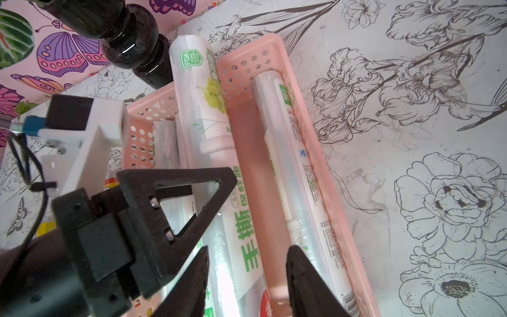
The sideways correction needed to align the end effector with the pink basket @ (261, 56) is 14 mm right.
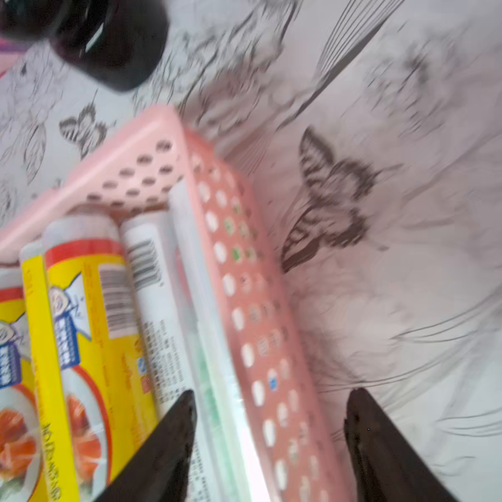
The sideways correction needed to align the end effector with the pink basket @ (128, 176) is 88 mm left.
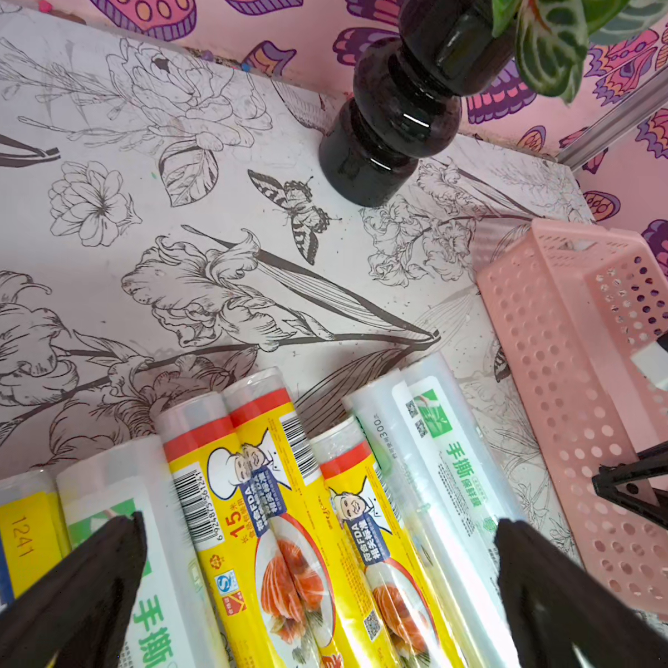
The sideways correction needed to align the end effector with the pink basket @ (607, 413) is 242 mm right.
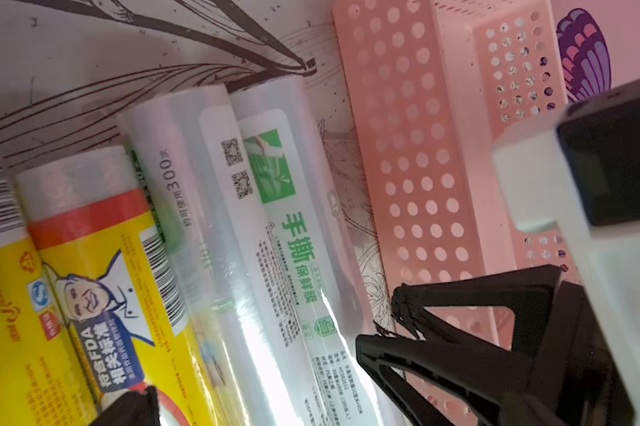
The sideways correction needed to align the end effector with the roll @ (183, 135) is 58 mm left.
